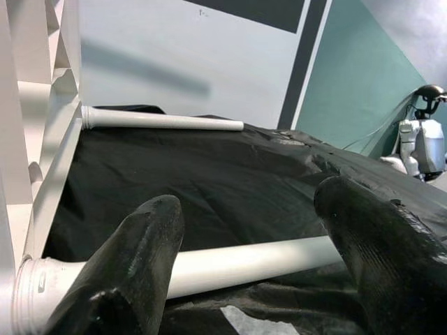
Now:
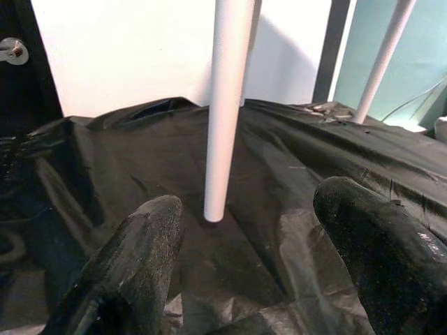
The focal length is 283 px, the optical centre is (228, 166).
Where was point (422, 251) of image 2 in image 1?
on the gripper
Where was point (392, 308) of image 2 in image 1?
on the gripper
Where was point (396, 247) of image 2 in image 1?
on the gripper
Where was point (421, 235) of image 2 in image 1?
on the gripper
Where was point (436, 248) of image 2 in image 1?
on the gripper
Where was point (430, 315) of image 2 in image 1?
on the gripper
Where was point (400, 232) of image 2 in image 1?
on the gripper
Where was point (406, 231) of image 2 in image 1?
on the gripper
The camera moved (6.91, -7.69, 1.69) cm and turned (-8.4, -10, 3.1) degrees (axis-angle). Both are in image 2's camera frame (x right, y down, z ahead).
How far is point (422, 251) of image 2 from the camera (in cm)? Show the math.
Match in image 1: it moves with the camera, so can't triangulate
Estimated depth ≈ 6.0 cm
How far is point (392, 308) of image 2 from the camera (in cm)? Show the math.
Match in image 1: it moves with the camera, so can't triangulate
Estimated depth ≈ 6.4 cm
